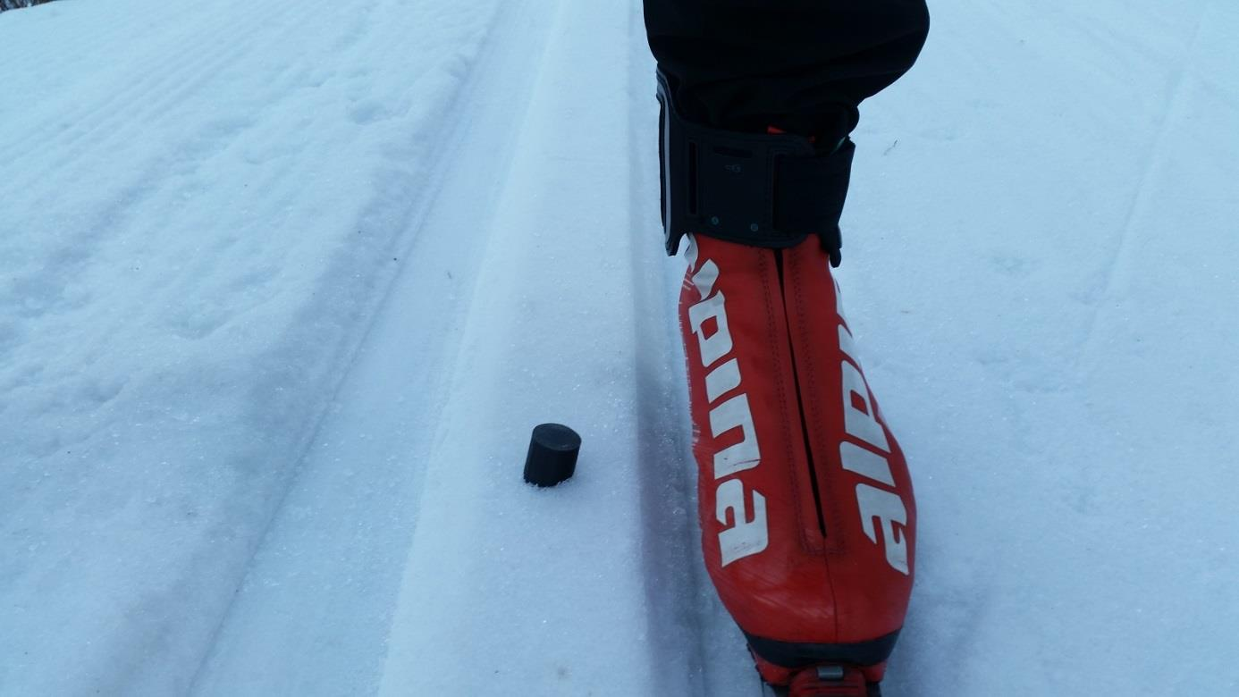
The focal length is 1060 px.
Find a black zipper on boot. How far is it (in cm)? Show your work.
Position in the image: (801, 402)
Edge pixels: (776, 249), (822, 539)
Size in the image = sqrt((822 - 776)^2 + (539 - 249)^2) = 294 px
Actual size ≈ 14.0 cm
Depth = focal length * actual size / size in the image = 1060 * 14.0 / 294 = 50.5 cm
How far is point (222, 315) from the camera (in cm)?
64.1
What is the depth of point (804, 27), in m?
0.494
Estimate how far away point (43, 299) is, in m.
0.658
